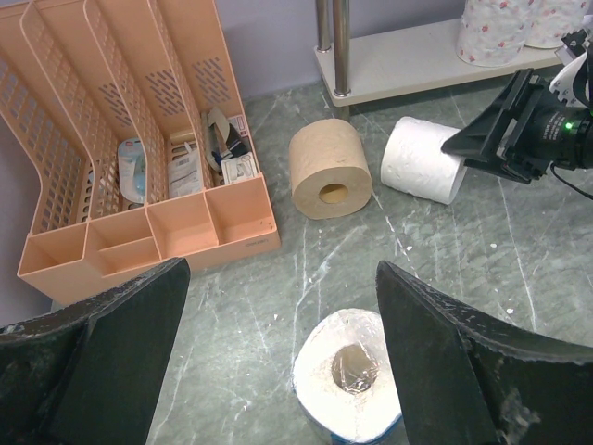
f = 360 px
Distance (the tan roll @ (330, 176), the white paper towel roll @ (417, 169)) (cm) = 12.3
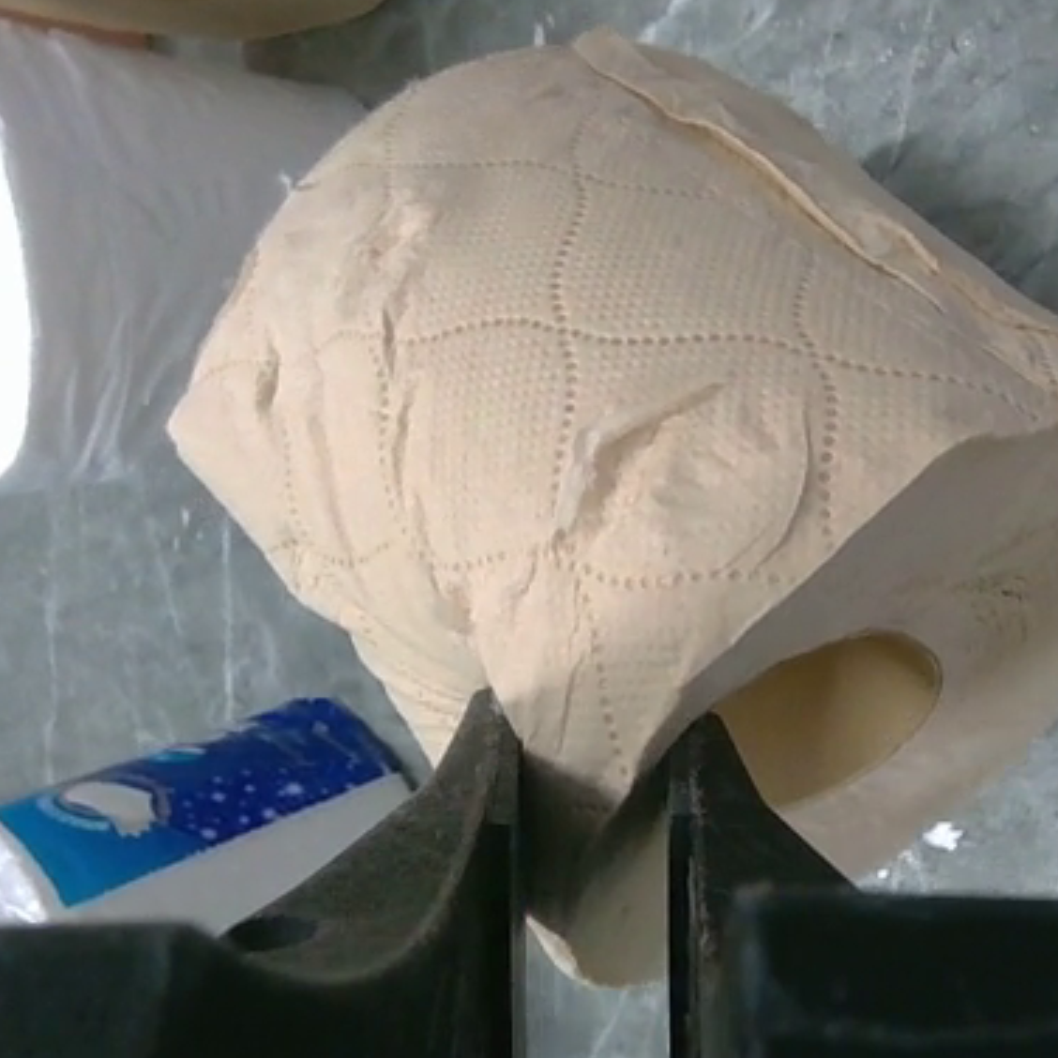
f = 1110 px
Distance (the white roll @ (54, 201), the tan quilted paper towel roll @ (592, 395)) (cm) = 15.7
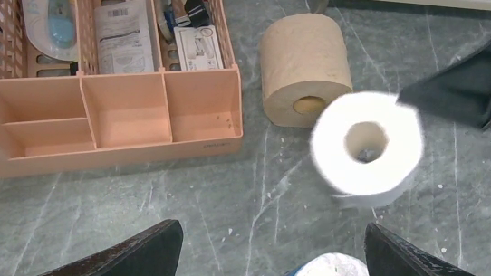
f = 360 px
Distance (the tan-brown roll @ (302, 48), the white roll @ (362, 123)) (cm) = 14.3
